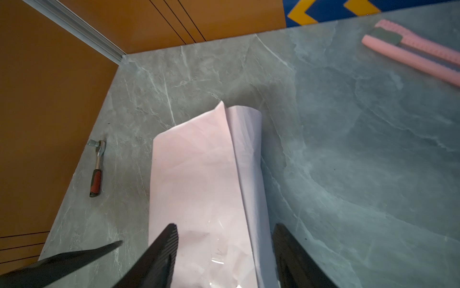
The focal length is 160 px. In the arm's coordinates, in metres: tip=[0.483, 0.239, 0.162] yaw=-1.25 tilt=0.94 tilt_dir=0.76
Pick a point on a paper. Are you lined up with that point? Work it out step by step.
Paper: pixel (198, 174)
Where the gripper would land if it went straight down: (262, 219)
Error right in the image ≈ -0.070 m
Error up in the image ≈ 0.044 m
Image right, in the arm's axes = (cos(yaw), sin(yaw)) = (cos(-1.25), sin(-1.25)) = (0.315, -0.949)
Image up, in the arm's axes = (-sin(yaw), cos(yaw)) = (0.949, 0.315)
Move = error right × image right + error up × image up = -0.070 × (0.315, -0.949) + 0.044 × (0.949, 0.315) = (0.020, 0.080) m
Target = tip + move = (0.483, 0.239) + (0.020, 0.080) = (0.503, 0.319) m
Distance to move = √(0.020² + 0.080²) = 0.082 m
Lined up (within 0.02 m)? 0.082 ≥ 0.02, so no
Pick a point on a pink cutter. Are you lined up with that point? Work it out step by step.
Pink cutter: pixel (410, 54)
Where the gripper would land if it went straight down: (262, 219)
Error right in the image ≈ 0.170 m
Error up in the image ≈ 0.162 m
Image right, in the arm's axes = (cos(yaw), sin(yaw)) = (cos(-1.25), sin(-1.25)) = (0.315, -0.949)
Image up, in the arm's axes = (-sin(yaw), cos(yaw)) = (0.949, 0.315)
Move = error right × image right + error up × image up = 0.170 × (0.315, -0.949) + 0.162 × (0.949, 0.315) = (0.207, -0.110) m
Target = tip + move = (0.483, 0.239) + (0.207, -0.110) = (0.690, 0.129) m
Distance to move = √(0.207² + (-0.110)²) = 0.234 m
Lined up (within 0.02 m)? 0.234 ≥ 0.02, so no
